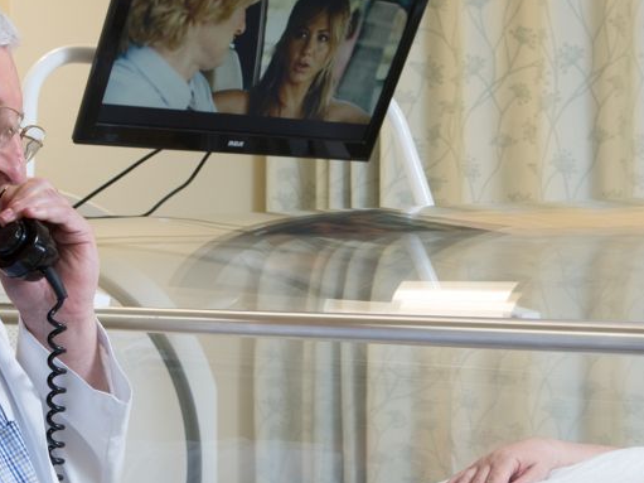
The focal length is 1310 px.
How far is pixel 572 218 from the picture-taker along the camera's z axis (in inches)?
51.3

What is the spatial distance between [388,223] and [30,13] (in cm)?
173

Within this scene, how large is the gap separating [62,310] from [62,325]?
0.02 meters

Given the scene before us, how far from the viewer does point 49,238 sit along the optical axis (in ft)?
4.13

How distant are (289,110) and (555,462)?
66cm

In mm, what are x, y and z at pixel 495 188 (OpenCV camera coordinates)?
(368, -112, 2765)

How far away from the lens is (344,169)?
120 inches

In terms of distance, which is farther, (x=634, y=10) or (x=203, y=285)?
(x=634, y=10)

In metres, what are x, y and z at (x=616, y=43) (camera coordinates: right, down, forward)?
(0.58, -0.39, 2.55)

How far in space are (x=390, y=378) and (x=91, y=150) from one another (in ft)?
6.49

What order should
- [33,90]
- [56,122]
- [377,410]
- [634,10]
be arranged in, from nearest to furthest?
[377,410], [33,90], [634,10], [56,122]

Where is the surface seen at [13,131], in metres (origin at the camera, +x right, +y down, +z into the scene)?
(-0.27, -0.09, 1.14)

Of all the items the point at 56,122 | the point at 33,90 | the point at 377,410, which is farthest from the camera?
the point at 56,122

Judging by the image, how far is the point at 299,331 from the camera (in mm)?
1235

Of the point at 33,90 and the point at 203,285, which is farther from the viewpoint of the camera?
the point at 33,90

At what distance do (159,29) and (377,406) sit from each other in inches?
21.0

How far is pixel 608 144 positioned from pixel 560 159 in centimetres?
10

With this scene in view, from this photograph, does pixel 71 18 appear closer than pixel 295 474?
No

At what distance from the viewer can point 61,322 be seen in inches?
50.9

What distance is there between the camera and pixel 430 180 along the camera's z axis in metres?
2.89

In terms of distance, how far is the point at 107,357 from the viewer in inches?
51.5

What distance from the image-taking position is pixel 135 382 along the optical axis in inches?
57.1

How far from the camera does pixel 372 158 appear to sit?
301 cm
